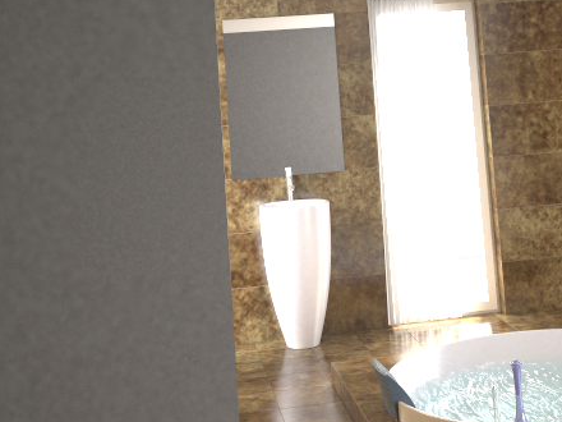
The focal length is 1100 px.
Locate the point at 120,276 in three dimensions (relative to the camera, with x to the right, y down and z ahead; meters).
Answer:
(-0.52, 0.20, 3.73)

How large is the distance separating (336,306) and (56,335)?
4167mm

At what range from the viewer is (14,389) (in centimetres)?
374

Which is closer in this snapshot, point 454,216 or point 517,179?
point 517,179

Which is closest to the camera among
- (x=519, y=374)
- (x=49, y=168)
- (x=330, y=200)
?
(x=49, y=168)

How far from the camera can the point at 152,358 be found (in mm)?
3775

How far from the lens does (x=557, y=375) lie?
6055mm

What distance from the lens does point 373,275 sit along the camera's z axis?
776cm

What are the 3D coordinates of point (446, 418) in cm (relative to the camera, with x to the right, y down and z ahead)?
(72, 87, 508)

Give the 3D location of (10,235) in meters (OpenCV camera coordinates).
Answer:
(-0.86, 0.07, 3.68)

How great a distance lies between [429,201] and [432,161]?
10.5 inches

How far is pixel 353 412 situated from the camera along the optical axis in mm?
5862

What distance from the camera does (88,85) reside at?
3655 millimetres

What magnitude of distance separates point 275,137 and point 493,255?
5.80 ft

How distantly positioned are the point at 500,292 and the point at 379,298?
0.88 m

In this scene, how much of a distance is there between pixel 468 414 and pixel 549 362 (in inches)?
38.1

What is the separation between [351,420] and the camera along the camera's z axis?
232 inches

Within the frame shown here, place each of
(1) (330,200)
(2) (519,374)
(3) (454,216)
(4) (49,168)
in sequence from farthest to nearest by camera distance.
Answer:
(3) (454,216), (1) (330,200), (2) (519,374), (4) (49,168)

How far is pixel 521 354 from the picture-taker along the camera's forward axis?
6437 millimetres

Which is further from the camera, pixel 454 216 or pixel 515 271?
pixel 454 216

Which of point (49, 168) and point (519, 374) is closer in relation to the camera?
point (49, 168)

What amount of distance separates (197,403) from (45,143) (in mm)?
968

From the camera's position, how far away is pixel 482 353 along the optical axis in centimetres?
641
